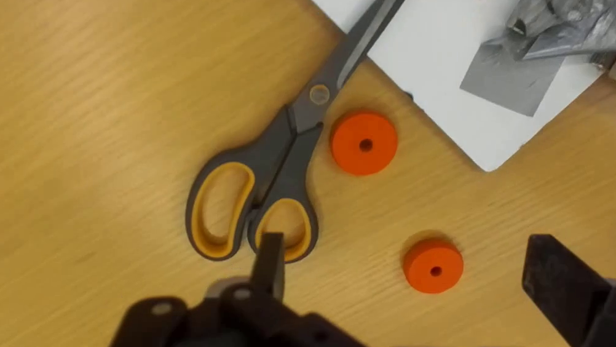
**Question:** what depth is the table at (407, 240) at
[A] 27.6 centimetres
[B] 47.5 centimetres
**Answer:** A

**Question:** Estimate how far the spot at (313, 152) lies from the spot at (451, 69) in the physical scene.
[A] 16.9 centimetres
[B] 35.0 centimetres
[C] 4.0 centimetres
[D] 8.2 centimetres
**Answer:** D

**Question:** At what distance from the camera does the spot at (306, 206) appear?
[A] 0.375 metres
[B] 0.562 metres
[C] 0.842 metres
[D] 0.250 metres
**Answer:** D

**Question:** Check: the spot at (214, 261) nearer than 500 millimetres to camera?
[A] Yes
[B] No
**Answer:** A

